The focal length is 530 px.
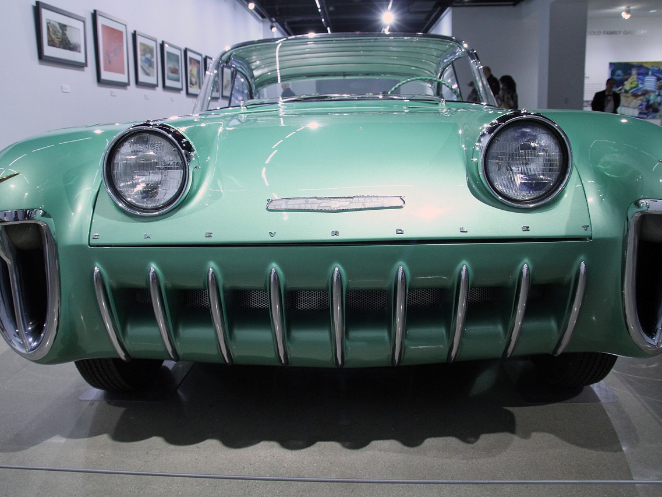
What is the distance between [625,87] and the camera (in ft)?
33.7

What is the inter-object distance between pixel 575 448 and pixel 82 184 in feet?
4.67

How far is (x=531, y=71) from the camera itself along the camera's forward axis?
1026cm

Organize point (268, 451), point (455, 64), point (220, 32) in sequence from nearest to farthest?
1. point (268, 451)
2. point (455, 64)
3. point (220, 32)

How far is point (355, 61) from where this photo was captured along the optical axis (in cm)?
264

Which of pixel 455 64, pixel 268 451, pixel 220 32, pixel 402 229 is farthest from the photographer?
pixel 220 32

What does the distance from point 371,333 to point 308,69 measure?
1.78 metres

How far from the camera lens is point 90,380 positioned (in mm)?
1633

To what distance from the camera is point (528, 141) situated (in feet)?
4.04

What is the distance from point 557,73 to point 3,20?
734 cm

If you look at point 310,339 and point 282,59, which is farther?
point 282,59

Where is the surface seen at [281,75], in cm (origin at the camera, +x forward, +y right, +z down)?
(267, -25, -87)

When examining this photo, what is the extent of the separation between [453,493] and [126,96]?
227 inches

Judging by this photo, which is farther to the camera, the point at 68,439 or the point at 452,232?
the point at 68,439

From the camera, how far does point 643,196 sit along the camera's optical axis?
1.20 m

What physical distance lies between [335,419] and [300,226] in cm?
65

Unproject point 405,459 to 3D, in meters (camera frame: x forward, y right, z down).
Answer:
(1.35, 0.19, 0.54)

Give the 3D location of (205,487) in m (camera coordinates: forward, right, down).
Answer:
(1.26, -0.30, 0.57)

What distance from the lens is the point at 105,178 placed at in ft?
4.08

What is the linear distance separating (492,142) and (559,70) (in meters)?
8.01

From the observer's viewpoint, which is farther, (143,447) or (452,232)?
(143,447)

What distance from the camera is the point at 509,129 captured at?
1.23 m

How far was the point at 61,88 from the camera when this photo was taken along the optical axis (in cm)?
468
